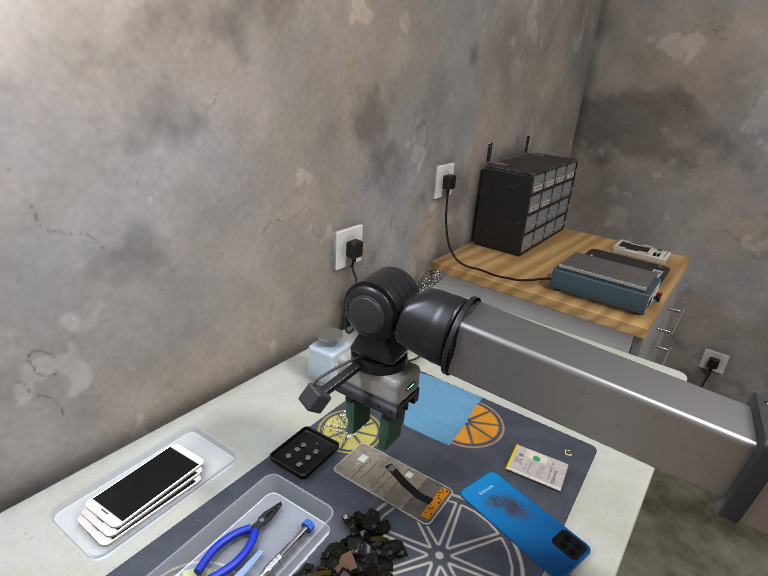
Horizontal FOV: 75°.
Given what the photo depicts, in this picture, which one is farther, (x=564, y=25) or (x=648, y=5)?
(x=648, y=5)

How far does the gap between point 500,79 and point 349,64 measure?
640mm

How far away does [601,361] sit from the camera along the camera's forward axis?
48.6 centimetres

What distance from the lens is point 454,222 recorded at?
4.676ft

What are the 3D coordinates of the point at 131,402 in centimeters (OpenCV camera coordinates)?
(-38.0, 17.2, 75.5)

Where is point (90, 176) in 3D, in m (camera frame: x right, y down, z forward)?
(-0.359, -0.136, 0.615)

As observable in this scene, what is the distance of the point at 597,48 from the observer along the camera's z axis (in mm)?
1903

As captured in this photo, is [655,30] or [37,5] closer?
[37,5]

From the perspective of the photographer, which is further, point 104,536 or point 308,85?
point 308,85

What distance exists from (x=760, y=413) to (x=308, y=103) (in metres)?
0.75

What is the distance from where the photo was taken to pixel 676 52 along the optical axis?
176.0cm

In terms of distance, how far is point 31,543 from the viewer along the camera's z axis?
59.0cm

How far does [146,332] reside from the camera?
29.15 inches

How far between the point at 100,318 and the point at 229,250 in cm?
21.7

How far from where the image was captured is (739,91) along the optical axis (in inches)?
66.44

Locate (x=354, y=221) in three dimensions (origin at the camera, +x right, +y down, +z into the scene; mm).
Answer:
(-62, -140, 1058)

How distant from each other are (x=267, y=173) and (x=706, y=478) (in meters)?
0.71

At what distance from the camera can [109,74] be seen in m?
0.60

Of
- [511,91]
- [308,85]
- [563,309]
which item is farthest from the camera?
[511,91]

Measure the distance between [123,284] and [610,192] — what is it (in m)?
1.88

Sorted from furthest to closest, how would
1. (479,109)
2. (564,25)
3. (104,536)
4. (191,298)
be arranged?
(564,25) → (479,109) → (191,298) → (104,536)

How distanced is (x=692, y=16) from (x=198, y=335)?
1.90 m

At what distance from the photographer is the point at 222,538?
23.48 inches
